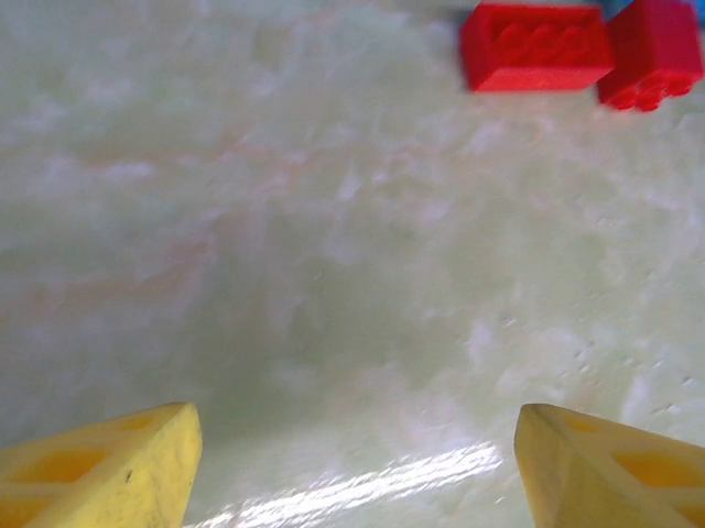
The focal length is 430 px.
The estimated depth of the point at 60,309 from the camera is 14.5 cm.
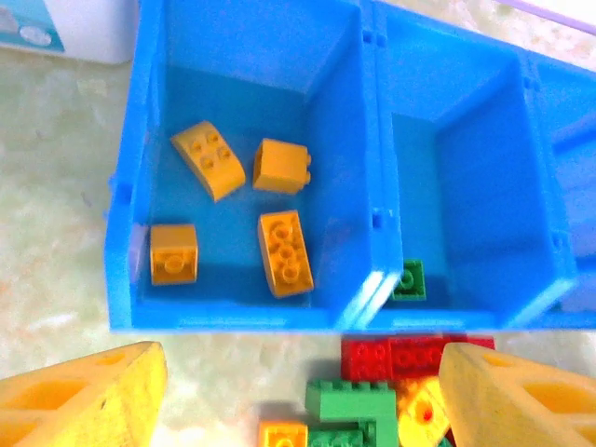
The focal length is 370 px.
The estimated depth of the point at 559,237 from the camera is 27.3 cm.
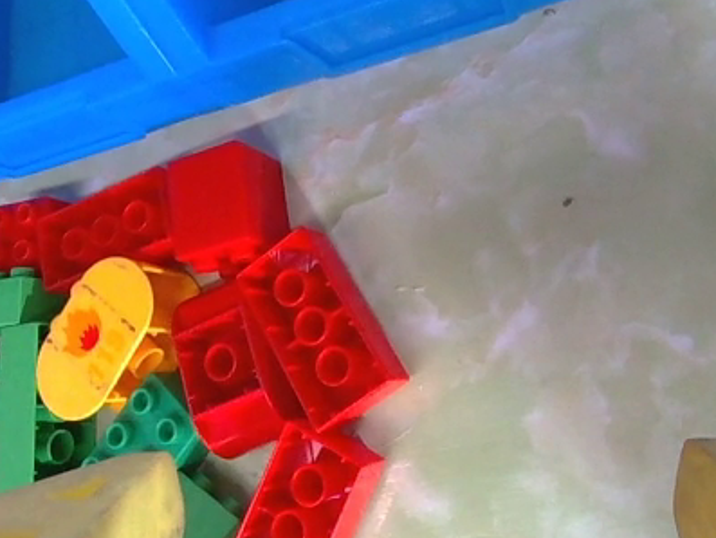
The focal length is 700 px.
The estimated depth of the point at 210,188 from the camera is 25.9 cm.
